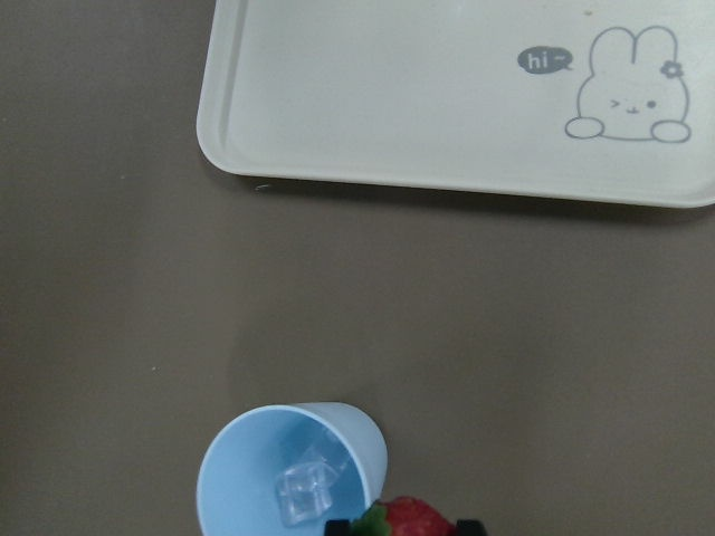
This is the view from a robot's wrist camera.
Query: Let me know the depth of pixel (155, 146).
Options: 246mm | 345mm | 679mm | 484mm
Result: 345mm
Query: How far does the camera sit from pixel (497, 508)?
Options: 406mm | 266mm | 174mm
Result: 266mm
Query: Give the 3D distance separating pixel (155, 146) and pixel (361, 41).
Options: 32mm | 152mm | 328mm | 70mm
Result: 152mm
Query: Quick one: pixel (145, 342) or pixel (442, 265), which is farther out from the camera?
Options: pixel (145, 342) | pixel (442, 265)
Result: pixel (145, 342)
